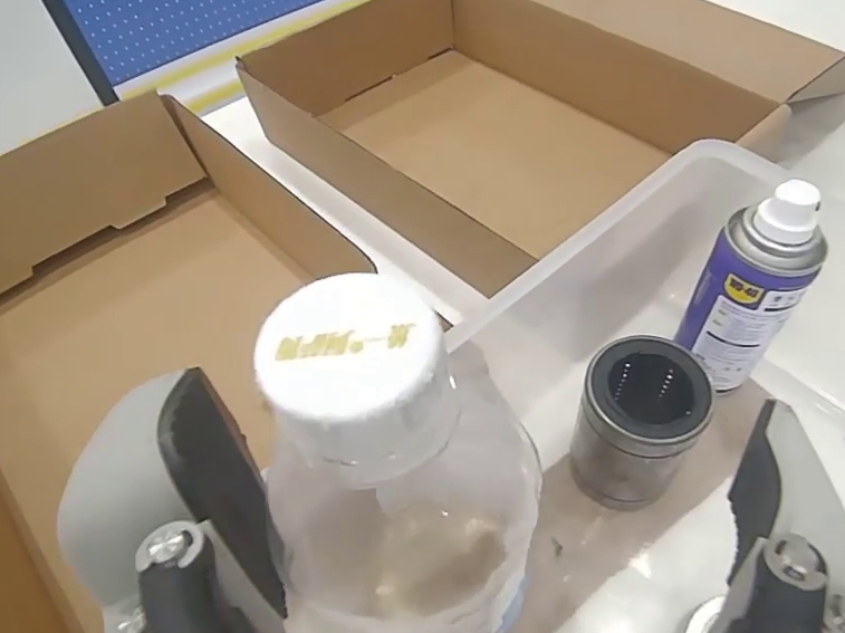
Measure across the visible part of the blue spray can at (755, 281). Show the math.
Actual size ≈ 4.2 cm
Edges: (711, 252), (795, 309)
Apparent size = √((795 − 711)² + (309 − 252)²) = 102 px
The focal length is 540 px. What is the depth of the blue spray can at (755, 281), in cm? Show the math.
Distance = focal length × actual size ÷ apparent size = 540 × 4.2 ÷ 102 = 22.2 cm
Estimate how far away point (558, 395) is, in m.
0.29
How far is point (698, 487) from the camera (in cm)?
26.2
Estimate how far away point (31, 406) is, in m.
0.29
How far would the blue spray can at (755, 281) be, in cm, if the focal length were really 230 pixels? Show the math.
Distance = focal length × actual size ÷ apparent size = 230 × 4.2 ÷ 102 = 9.5 cm
